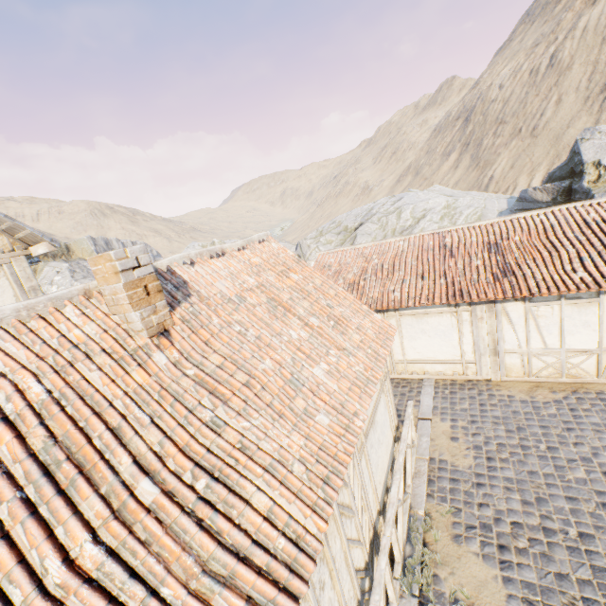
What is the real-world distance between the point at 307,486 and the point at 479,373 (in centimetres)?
826

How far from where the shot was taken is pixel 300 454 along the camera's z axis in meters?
3.83

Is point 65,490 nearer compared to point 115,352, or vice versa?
point 65,490

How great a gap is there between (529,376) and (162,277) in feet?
33.7

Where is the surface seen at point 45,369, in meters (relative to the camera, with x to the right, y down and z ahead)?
(-2.69, 0.70, 3.17)

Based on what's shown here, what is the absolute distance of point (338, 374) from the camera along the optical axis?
208 inches

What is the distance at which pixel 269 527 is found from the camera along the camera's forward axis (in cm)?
305

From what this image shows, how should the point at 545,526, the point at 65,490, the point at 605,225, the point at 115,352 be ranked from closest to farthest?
1. the point at 65,490
2. the point at 115,352
3. the point at 545,526
4. the point at 605,225

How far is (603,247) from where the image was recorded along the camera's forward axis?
310 inches

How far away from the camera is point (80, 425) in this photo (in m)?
2.98

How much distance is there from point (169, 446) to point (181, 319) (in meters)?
1.97

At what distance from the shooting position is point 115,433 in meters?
3.07

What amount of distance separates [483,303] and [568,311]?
198 cm

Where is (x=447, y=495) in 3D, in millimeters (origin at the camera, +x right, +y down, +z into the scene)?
(3047, 4067, 6395)

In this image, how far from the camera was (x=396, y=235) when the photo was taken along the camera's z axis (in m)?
20.5

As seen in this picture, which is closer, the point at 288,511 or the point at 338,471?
the point at 288,511

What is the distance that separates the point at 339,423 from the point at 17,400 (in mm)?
3751

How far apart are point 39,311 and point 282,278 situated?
4278 mm

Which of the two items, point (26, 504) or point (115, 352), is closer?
point (26, 504)

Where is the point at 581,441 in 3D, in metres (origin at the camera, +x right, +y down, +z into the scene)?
(6.29, 3.13, 6.83)

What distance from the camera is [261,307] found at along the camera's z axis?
5.71m

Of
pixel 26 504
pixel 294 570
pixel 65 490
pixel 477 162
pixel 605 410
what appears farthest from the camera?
pixel 477 162

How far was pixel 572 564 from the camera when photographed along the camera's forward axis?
4.84 m
